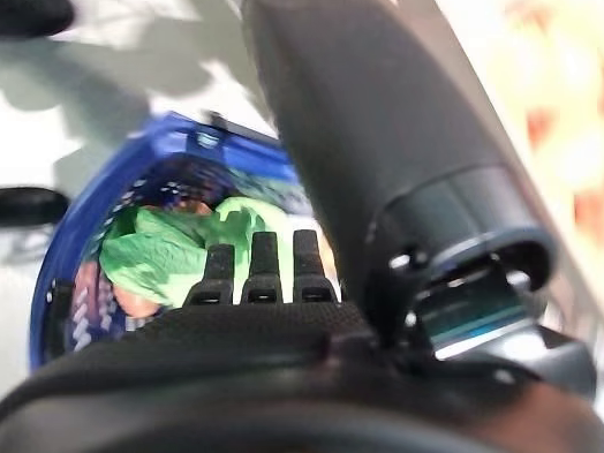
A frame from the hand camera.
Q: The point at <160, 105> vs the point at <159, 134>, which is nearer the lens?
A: The point at <159, 134>
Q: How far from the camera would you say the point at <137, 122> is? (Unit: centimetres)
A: Approx. 54.8 cm
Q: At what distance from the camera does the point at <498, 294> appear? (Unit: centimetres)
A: Approx. 5.9 cm
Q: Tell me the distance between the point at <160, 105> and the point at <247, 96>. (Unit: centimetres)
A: Approx. 14.5 cm
